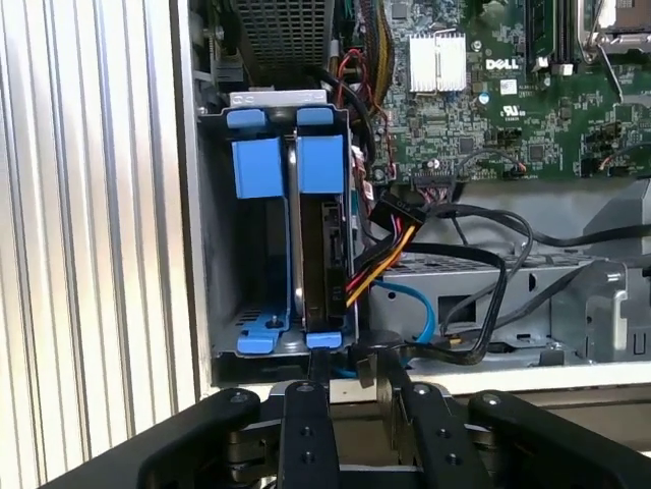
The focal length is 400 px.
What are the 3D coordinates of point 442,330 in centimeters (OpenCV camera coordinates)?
(6.9, 4.8, 23.9)

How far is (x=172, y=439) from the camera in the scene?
0.090 m

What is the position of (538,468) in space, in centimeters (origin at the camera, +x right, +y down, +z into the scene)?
(5.0, 5.2, 9.4)

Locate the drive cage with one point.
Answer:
(219, 234)

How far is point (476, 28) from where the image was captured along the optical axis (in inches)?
12.49

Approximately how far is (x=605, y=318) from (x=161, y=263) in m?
0.321

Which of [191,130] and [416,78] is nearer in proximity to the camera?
[191,130]

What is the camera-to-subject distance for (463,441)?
9.0 cm

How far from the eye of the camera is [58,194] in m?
0.341

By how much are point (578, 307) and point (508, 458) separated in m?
0.155

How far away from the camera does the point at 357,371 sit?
0.174m

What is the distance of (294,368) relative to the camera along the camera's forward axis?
0.184m

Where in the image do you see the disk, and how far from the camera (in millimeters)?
[328,260], 194 millimeters

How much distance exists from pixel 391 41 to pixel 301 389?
22.5 cm

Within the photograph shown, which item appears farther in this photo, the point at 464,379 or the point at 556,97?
the point at 556,97

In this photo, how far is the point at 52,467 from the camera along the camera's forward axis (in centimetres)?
35.6

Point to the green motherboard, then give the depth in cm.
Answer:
[488, 113], 32.3 cm

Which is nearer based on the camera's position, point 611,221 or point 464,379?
point 464,379

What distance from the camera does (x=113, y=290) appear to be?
34.9cm

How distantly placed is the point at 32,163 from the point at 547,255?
1.393 ft
